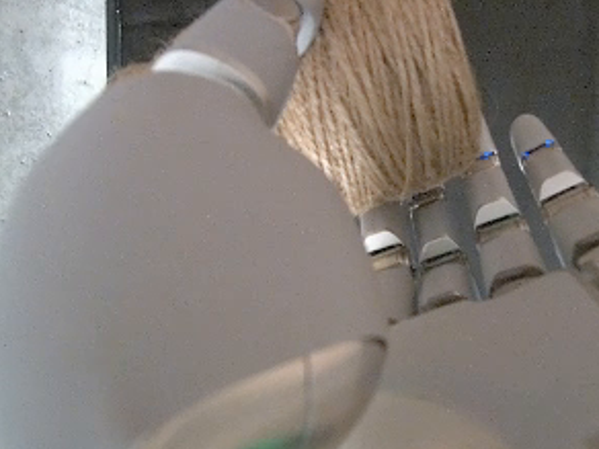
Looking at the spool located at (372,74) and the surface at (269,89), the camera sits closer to the surface at (269,89).
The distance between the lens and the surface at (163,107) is 7 centimeters.
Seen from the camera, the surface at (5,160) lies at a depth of 74 centimeters.
